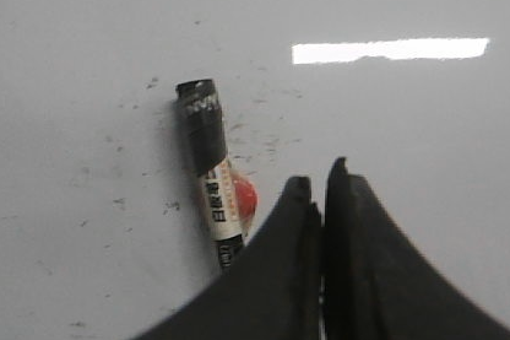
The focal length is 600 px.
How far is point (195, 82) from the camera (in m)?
0.309
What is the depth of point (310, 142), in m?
0.336
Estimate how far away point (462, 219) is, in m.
0.342
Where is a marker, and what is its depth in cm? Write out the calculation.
Position in the image: (199, 100)
Opposite edges: (196, 177), (231, 169)
Span in pixels = √((231 − 196)² + (177 − 169)²) = 36 px
True span ≈ 1.8 cm
Depth = focal length × true span ÷ span in pixels = 600 × 1.8 ÷ 36 = 30.0 cm
